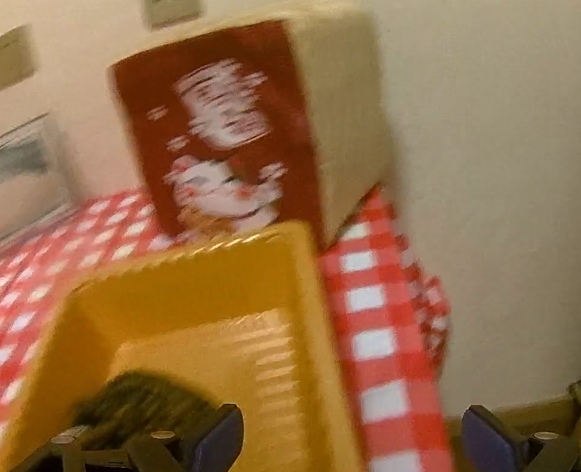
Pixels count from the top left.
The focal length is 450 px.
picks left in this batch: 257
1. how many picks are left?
257 picks
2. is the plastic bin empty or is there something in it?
It's not empty, there's a dark clump in it.
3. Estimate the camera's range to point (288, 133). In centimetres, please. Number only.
37
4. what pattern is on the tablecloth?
It has a red and white checked pattern.
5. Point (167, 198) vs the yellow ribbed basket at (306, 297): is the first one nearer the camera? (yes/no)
No
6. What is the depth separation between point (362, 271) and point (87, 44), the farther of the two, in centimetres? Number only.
22
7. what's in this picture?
A blurry view of a yellow plastic bin with something dark inside, on a table with a red and white checked cloth, with a red-fronted, cream-sided box-like item with a cartoon cat on it behind.
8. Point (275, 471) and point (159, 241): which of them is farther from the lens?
point (159, 241)
